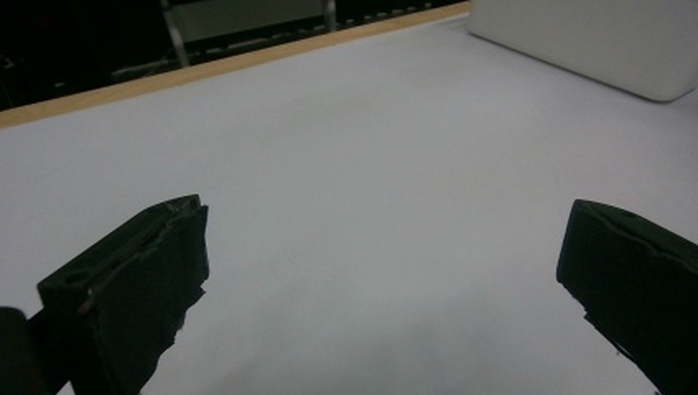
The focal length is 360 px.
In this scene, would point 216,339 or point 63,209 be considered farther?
point 63,209

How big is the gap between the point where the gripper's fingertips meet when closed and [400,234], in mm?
123

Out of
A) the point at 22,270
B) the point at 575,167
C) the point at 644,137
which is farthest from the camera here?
the point at 644,137

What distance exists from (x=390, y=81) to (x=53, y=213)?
1.063 ft

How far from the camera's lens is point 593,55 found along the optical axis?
0.373m

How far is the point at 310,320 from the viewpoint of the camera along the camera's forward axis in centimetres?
19.1

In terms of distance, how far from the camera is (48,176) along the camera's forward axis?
282mm

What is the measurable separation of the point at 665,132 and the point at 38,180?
52.9cm

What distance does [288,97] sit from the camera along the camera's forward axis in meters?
0.370

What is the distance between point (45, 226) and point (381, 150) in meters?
0.249

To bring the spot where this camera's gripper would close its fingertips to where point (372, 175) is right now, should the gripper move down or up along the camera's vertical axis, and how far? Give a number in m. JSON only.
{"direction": "up", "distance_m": 0.025}

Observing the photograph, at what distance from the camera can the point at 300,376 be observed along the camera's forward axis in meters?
0.170

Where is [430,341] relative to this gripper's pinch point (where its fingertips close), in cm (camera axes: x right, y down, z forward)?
(3.2, 6.6, 6.8)

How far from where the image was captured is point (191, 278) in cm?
8.2

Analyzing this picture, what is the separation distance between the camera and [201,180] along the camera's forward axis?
0.275m

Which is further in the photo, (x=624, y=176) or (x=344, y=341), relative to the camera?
(x=624, y=176)

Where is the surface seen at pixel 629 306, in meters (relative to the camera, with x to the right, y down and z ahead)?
(0.057, 0.022, 0.072)

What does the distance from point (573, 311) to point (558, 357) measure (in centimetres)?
3.1

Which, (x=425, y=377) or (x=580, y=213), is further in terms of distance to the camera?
(x=425, y=377)

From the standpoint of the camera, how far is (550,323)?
189 millimetres

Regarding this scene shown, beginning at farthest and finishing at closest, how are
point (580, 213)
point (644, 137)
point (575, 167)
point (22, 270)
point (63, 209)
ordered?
point (644, 137) → point (575, 167) → point (63, 209) → point (22, 270) → point (580, 213)

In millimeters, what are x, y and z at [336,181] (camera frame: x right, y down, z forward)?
(-10, -12, 272)

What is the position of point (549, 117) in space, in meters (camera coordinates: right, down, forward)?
(0.187, -0.076, 0.334)

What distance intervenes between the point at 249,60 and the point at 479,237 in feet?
1.331

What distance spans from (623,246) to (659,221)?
8.91 inches

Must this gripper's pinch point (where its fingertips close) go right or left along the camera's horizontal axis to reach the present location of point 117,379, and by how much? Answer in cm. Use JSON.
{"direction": "left", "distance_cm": 4.9}

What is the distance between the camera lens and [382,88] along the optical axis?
38.3 cm
